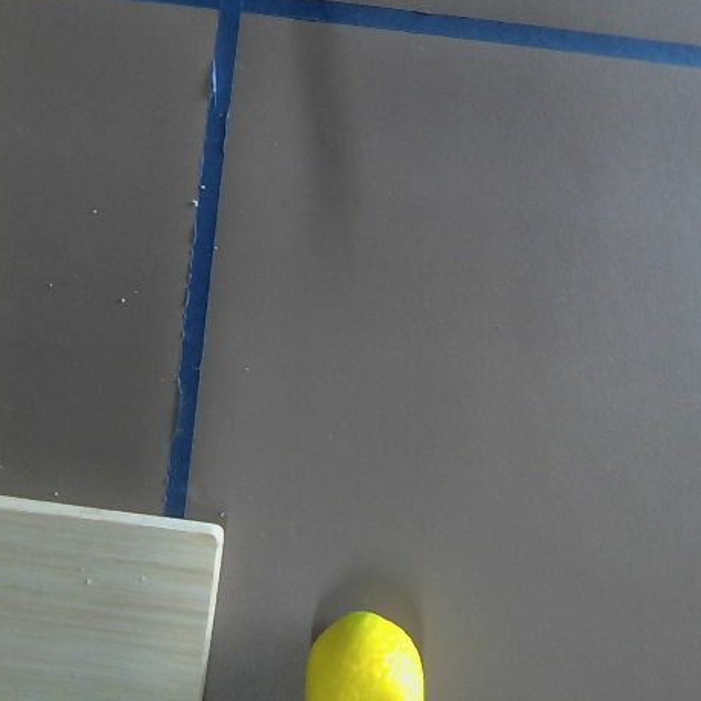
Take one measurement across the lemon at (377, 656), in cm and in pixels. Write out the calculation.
Actual span ≈ 4.7 cm
Endpoints: (310, 656), (419, 656)
Span in pixels = 419 - 310 = 109 px
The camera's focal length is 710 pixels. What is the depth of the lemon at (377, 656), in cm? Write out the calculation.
Depth = focal length · actual span / span in pixels = 710 · 4.7 / 109 = 30.6 cm
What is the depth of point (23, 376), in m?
0.331
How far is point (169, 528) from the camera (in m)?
0.322
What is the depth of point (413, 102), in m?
0.333
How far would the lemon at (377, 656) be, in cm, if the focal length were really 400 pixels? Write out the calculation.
Depth = focal length · actual span / span in pixels = 400 · 4.7 / 109 = 17.2 cm
